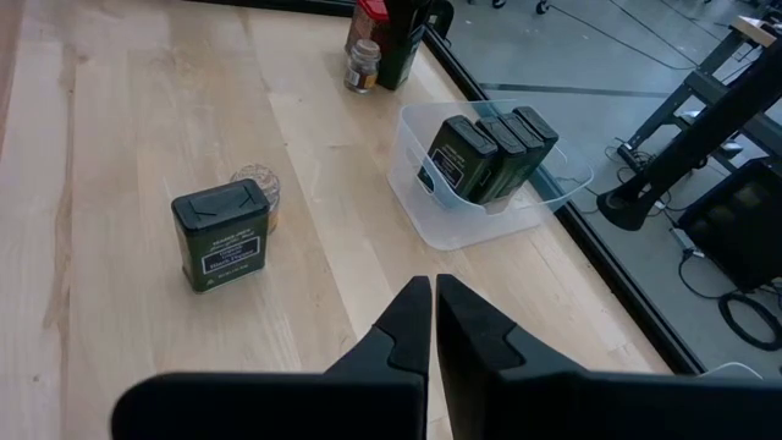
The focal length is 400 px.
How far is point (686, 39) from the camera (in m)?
4.044
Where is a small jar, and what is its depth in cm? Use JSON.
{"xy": [364, 53], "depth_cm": 50.4}
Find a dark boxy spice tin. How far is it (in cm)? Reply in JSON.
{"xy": [221, 214], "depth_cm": 25.9}
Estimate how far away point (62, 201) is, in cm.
31.7
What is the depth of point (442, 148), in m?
0.415
